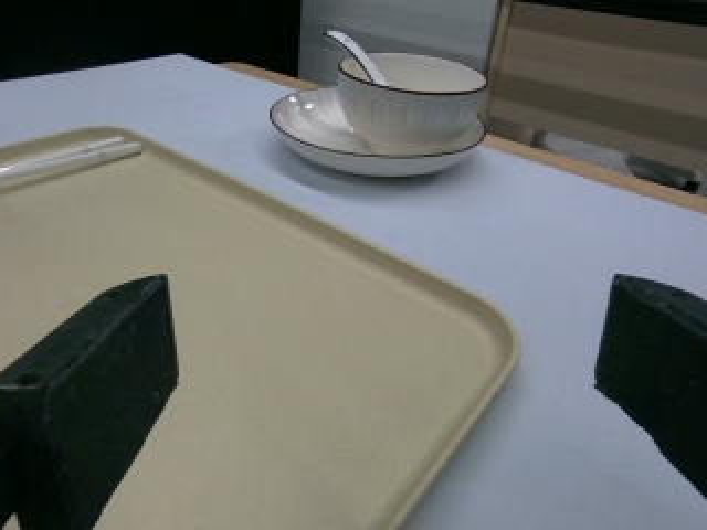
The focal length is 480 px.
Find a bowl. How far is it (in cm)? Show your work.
Location: (412, 115)
Opposite edges: (341, 103), (480, 103)
Size in the image = 480 - 341 = 139 px
True size ≈ 10.2 cm
Depth = focal length * true size / size in the image = 480 * 10.2 / 139 = 35.2 cm
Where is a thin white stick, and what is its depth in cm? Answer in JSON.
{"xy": [89, 155], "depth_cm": 35.6}
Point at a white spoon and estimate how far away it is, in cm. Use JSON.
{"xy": [332, 36], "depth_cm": 39.6}
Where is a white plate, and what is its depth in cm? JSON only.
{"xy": [308, 115], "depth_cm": 44.4}
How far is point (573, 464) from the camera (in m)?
0.179
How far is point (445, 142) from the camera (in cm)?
35.8
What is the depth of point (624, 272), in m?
0.286
